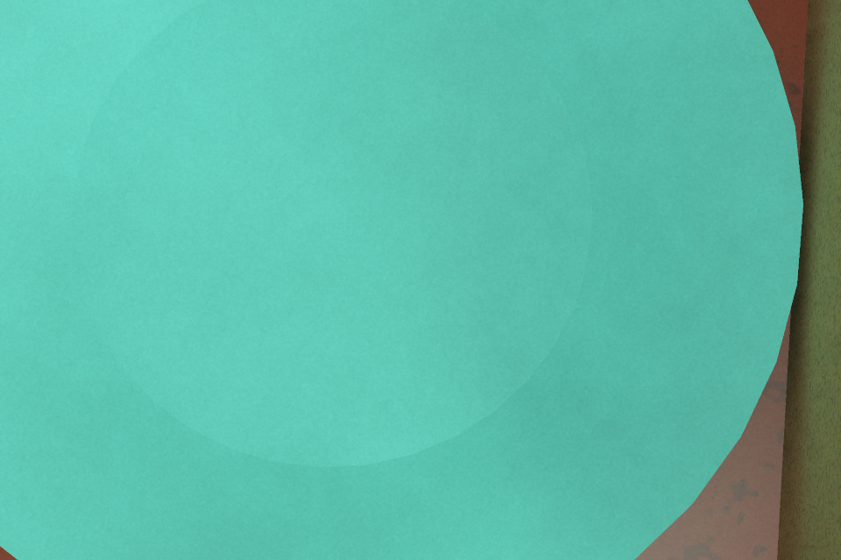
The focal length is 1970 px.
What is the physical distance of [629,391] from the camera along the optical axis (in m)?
0.407

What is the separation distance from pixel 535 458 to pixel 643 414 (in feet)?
0.078

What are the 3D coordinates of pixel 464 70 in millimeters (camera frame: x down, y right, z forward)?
(-46, 10, 432)

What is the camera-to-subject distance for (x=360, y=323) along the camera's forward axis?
418 mm

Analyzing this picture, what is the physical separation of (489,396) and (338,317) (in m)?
0.036

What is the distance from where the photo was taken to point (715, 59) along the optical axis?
1.378 feet

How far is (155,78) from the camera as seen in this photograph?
16.98 inches

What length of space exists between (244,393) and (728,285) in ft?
0.339

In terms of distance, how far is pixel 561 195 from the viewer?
42.5 centimetres

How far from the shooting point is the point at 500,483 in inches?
15.90

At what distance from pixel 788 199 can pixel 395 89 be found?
8.8 centimetres

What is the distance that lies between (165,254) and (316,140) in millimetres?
41

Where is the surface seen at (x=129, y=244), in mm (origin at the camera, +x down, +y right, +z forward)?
(-8, -62, 422)

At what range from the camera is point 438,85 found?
0.431 meters

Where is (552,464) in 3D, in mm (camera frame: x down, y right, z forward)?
(38, 27, 404)

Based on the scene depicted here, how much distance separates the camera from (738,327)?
405mm

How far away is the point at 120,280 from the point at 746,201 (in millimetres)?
133

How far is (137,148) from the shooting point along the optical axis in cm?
42.7
